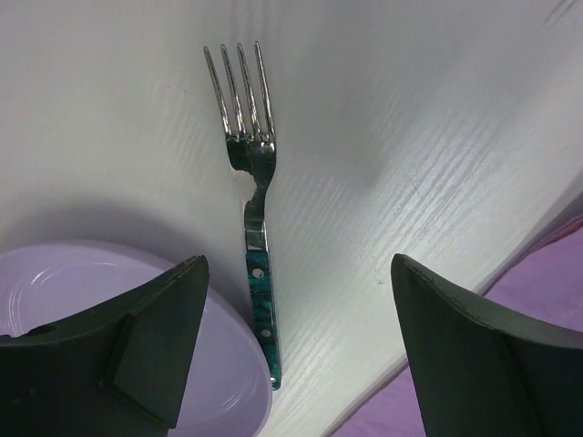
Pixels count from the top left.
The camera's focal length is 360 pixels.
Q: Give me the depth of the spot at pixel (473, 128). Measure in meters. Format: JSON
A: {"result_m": 0.156}
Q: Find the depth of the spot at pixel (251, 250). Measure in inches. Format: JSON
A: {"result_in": 7.5}
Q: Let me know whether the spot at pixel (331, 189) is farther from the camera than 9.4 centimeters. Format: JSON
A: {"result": true}
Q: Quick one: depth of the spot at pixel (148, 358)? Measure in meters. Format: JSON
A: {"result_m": 0.093}
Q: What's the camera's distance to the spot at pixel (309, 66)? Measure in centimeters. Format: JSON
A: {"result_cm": 15.1}
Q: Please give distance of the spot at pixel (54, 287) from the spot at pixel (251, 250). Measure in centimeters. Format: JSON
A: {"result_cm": 13.9}
